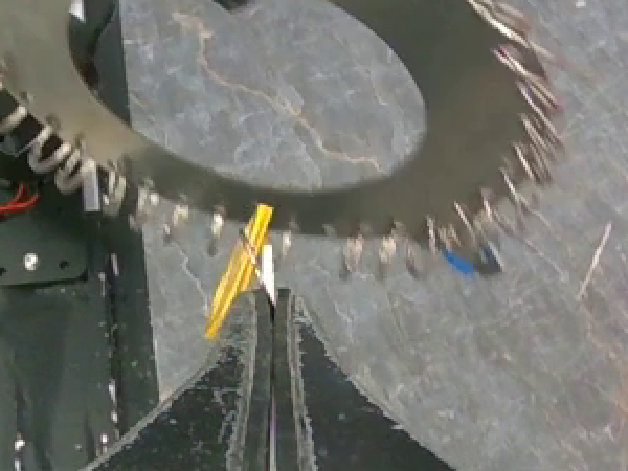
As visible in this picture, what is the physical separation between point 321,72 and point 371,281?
0.568ft

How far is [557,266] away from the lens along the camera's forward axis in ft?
2.10

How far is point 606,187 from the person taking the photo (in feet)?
2.21

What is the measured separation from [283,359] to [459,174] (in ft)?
0.24

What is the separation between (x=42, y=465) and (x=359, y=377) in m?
0.20

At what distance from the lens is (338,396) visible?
10.0 cm

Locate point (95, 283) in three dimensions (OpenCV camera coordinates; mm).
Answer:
(-144, 32, 590)

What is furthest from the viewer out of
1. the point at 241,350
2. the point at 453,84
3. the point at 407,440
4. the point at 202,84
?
the point at 202,84

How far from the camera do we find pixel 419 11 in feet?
0.51

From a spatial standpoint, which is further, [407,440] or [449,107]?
[449,107]

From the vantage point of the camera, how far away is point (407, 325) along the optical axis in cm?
60.7

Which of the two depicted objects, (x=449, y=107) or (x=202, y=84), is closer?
(x=449, y=107)

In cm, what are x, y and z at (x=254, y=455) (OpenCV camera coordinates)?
(-0.6, 2.1, 8.5)

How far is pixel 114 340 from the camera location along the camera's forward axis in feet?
1.89

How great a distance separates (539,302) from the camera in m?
0.63

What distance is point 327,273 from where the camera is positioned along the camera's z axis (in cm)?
61.7

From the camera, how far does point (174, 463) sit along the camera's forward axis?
0.08 metres

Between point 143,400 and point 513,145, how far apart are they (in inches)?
17.25

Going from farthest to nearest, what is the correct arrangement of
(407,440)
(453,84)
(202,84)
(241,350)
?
1. (202,84)
2. (453,84)
3. (241,350)
4. (407,440)

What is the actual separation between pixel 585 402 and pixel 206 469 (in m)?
0.56

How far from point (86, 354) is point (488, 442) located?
0.855 feet

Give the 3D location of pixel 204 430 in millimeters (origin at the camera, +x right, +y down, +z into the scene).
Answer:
(-11, 19, 91)
